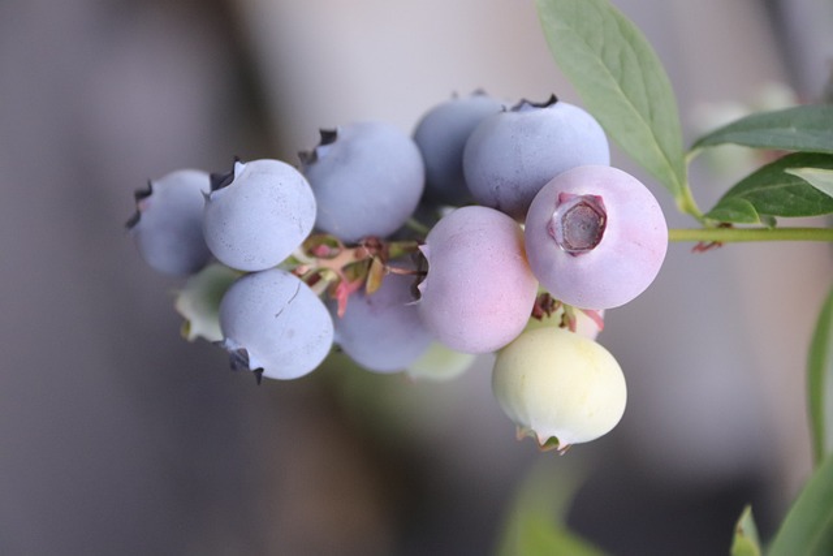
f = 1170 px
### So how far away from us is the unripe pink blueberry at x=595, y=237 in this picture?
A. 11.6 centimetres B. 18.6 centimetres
A.

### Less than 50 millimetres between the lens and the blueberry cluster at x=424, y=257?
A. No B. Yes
A.

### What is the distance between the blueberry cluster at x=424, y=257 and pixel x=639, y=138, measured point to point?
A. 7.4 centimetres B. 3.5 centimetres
B.

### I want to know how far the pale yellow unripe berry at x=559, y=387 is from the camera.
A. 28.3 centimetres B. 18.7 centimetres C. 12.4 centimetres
C.

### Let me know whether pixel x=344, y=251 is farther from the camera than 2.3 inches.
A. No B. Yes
B.

